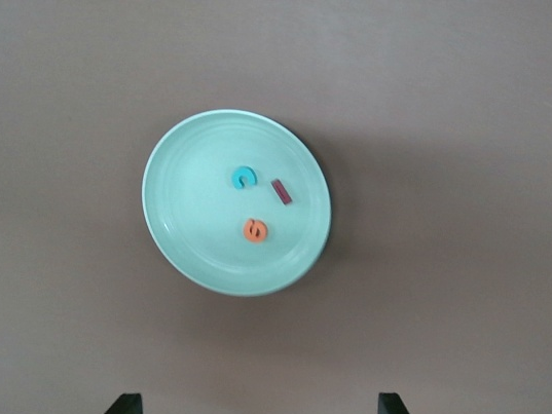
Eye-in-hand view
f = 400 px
**Would the green plate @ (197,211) remain out ahead of the end effector after it moves 20 centimeters forward?**
yes

**sideways offset the green plate vs gripper**
8.7 centimeters left

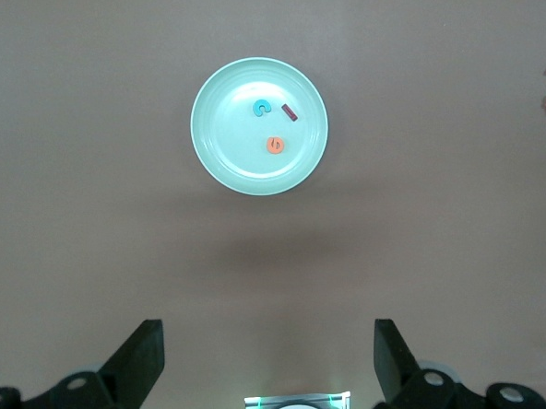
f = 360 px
**Would the green plate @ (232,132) remain out ahead of the end effector after it moves 20 centimeters forward?**
yes

**sideways offset the green plate vs gripper**
7.9 centimeters left

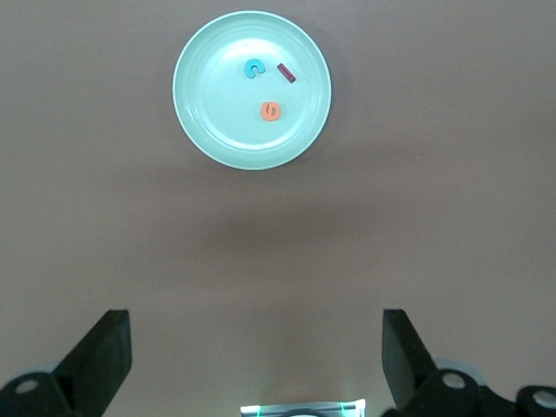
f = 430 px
**Would the green plate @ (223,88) remain out ahead of the end effector after it moves 16 centimeters forward?**
yes

**sideways offset the green plate vs gripper**
6.9 centimeters left

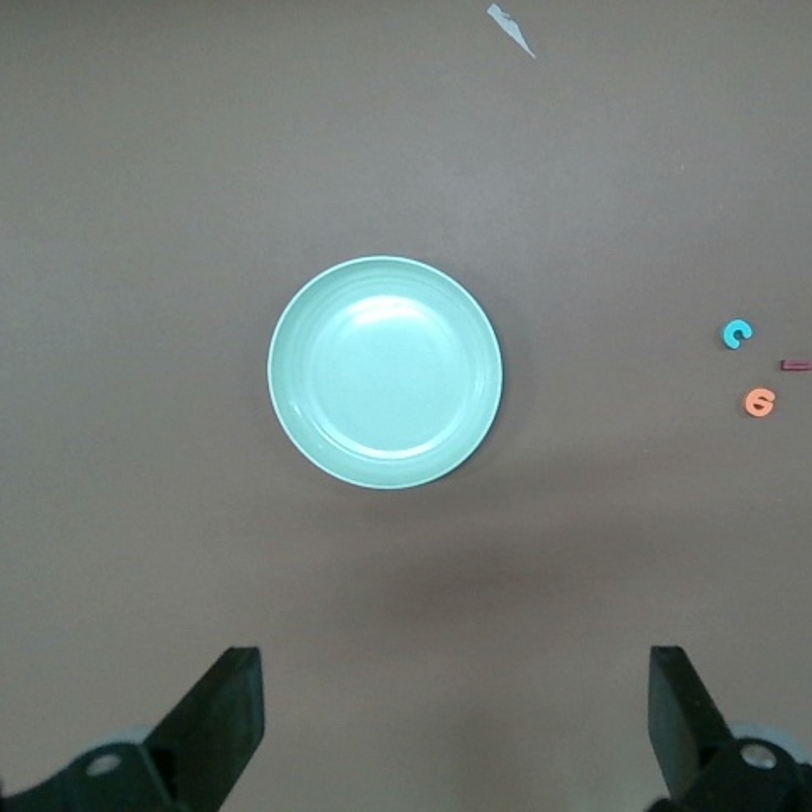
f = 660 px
**Would the green plate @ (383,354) remain out ahead of the end effector after it moves 100 centimeters forward?**
no

**sideways offset the green plate vs gripper**
9.1 centimeters left

